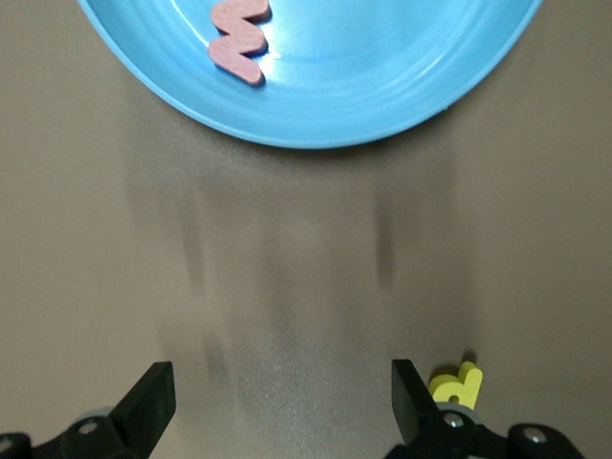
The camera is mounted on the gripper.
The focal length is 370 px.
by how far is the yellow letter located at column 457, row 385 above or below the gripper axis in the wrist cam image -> 2.3cm down
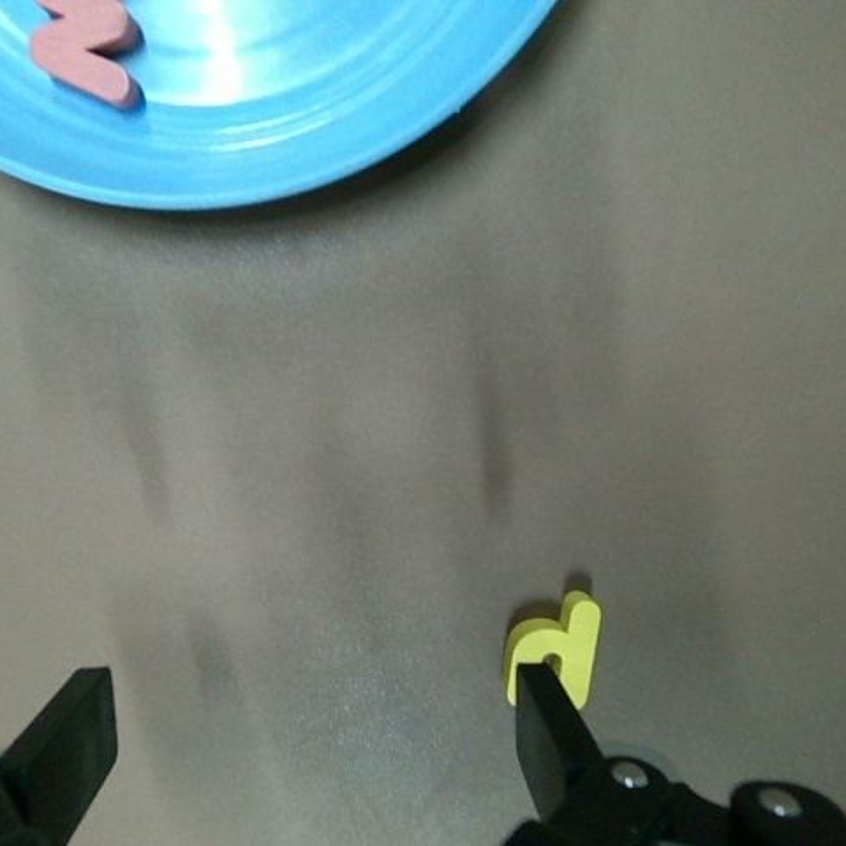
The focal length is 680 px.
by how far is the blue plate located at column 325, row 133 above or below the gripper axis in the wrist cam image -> 12.8cm up
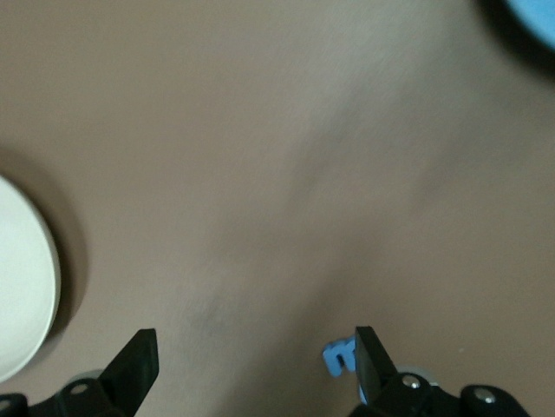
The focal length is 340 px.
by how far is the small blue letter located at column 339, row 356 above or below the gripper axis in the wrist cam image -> 7.3cm down
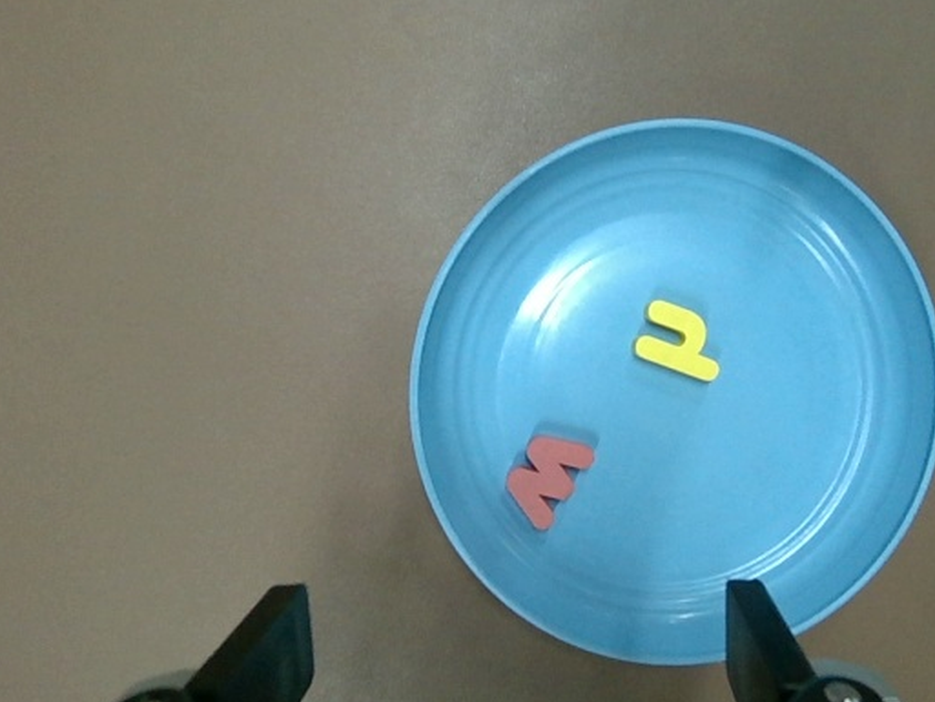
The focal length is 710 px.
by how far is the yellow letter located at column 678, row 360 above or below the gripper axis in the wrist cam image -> 3.8cm up
